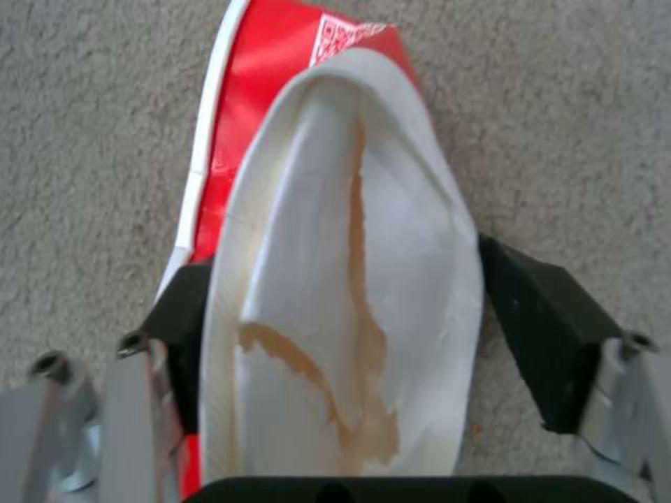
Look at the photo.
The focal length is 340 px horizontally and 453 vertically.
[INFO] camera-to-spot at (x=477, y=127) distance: 0.127 meters
